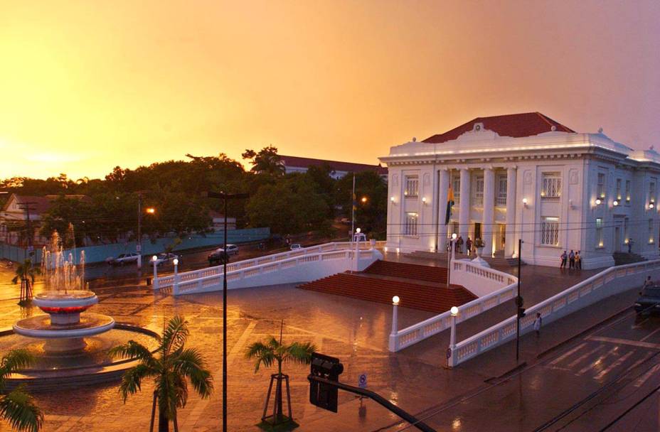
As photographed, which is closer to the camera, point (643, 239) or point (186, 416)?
point (186, 416)

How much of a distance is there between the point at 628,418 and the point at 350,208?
211 feet

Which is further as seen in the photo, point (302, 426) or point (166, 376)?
point (302, 426)

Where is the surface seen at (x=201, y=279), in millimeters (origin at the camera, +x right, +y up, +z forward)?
(-8602, -4265, 37406)

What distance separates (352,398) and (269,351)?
13.4 ft

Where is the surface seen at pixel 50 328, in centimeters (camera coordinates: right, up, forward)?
(-1070, -431, 2134)

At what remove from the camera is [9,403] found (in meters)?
10.3

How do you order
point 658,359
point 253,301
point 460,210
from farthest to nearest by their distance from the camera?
1. point 460,210
2. point 253,301
3. point 658,359

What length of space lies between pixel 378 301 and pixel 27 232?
46985mm

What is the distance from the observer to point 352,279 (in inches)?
1518

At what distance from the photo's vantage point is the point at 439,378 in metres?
20.1

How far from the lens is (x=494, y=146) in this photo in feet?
145

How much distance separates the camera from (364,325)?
91.4 ft

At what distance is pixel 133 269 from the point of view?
2026 inches

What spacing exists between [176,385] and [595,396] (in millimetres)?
13326

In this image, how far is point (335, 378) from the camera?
1041 cm

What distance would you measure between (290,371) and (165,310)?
41.8 ft

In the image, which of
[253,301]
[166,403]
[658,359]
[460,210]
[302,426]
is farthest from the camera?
[460,210]

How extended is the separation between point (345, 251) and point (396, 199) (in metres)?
11.0

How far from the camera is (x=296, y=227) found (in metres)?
68.9

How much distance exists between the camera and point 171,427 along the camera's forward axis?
48.8ft

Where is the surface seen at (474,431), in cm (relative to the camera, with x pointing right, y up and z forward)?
(389, -584, 1509)

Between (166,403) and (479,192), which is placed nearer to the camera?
(166,403)
